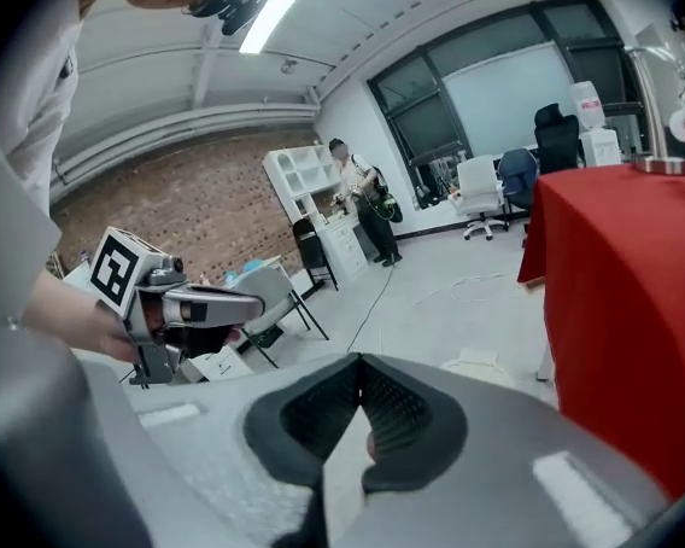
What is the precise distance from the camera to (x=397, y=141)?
2.24 meters

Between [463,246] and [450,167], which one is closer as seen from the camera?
[463,246]

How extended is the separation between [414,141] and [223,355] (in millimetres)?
3430

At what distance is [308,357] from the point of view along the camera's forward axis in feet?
4.47

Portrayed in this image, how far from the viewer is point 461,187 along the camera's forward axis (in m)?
1.79

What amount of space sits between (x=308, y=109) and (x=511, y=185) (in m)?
2.81

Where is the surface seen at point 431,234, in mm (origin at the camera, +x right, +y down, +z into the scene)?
(1281, -567, 2421)

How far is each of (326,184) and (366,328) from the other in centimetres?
209.8

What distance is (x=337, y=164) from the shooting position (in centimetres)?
258.5

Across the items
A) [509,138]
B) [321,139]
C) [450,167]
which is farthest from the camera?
[321,139]

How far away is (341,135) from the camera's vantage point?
242.1cm

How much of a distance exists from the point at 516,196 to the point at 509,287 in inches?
34.97

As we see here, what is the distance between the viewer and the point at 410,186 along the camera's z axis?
2.40 m

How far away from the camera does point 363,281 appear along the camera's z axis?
2.12 meters

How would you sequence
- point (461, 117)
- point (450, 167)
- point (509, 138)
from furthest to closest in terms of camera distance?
point (450, 167), point (461, 117), point (509, 138)

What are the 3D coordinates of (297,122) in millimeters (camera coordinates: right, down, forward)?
(-775, -2413, 2384)

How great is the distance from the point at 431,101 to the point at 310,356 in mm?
3262

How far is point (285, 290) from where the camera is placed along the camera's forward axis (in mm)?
1234

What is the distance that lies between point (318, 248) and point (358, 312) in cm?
91.4

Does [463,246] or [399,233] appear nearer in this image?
[463,246]

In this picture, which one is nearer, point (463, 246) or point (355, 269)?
point (463, 246)

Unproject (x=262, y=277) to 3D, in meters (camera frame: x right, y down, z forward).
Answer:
(-0.488, 0.020, 1.073)

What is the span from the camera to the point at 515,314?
29.89 inches
